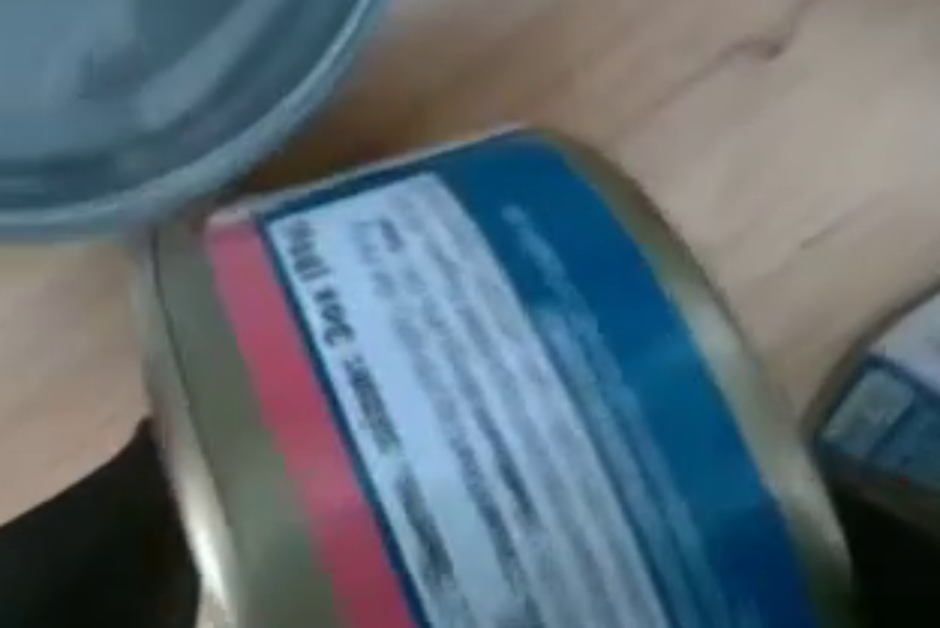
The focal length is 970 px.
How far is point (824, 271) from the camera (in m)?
0.146
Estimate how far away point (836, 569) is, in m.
0.074
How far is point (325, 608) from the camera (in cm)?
6.9
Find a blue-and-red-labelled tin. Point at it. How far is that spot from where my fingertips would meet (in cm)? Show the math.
Where the fingertips would meet: pixel (488, 467), depth ~ 10.9 cm
Blue-and-red-labelled tin: pixel (488, 464), depth ~ 7.2 cm
Ahead = object depth - fingertip depth = 7.2 - 10.9 = -3.7 cm
Right of the fingertips ~ -0.4 cm
Down from the fingertips ~ -0.7 cm
Distance = sqrt(ahead**2 + right**2 + down**2) = sqrt((-3.7)**2 + (-0.4)**2 + (-0.7)**2) = 3.8 cm
